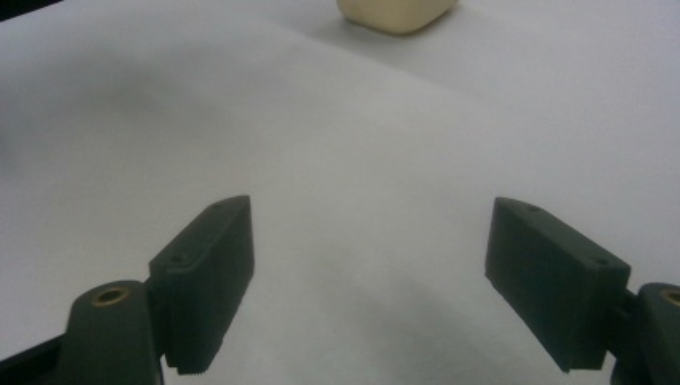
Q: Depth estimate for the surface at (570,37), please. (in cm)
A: 23.8
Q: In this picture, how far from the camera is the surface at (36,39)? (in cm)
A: 34.2
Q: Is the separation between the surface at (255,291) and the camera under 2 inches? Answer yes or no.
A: No
